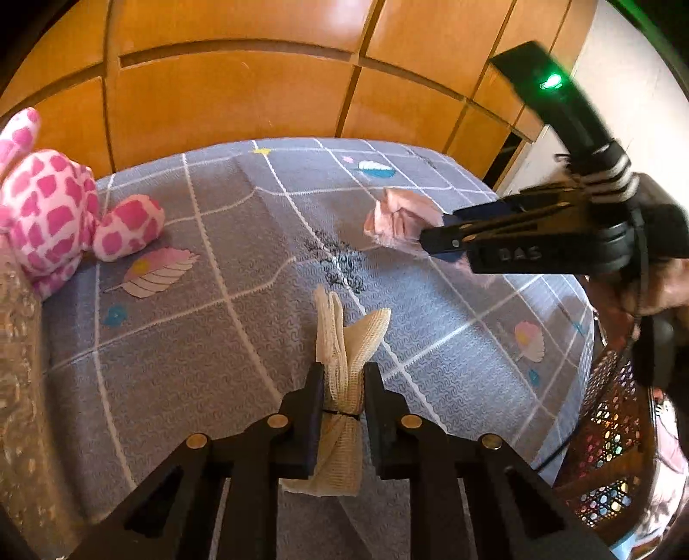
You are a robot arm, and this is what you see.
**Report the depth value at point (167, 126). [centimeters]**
25.1 cm

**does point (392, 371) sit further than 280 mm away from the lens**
No

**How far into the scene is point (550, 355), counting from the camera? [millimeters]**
229 mm

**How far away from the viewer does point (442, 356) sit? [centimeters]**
19.3 cm

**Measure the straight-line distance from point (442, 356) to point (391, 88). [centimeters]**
50.8 cm

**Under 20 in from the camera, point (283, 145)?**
Yes

